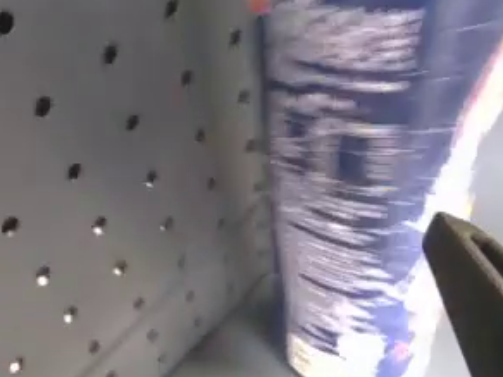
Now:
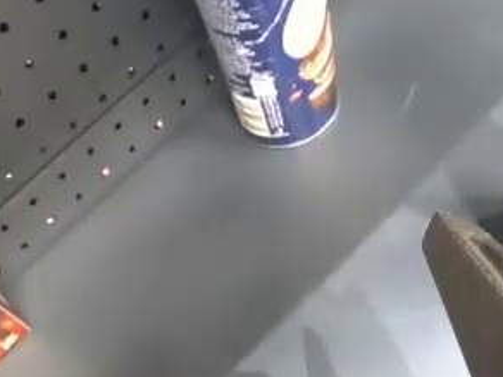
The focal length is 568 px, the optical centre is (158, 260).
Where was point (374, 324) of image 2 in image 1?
out of view
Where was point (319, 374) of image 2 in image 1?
out of view
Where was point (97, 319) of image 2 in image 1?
out of view
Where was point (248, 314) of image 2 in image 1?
out of view
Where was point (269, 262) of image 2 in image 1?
out of view
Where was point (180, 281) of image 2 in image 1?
out of view
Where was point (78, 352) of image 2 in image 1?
out of view
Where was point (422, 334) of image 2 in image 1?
out of view
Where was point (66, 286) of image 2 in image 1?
out of view
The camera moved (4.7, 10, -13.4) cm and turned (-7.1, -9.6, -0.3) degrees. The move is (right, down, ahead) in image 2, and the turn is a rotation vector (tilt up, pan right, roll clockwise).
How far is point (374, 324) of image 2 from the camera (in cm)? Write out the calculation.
In image 1: out of view, so can't triangulate
Depth ≈ 29.1 cm
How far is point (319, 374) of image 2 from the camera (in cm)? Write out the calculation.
In image 1: out of view, so can't triangulate
Depth ≈ 28.6 cm
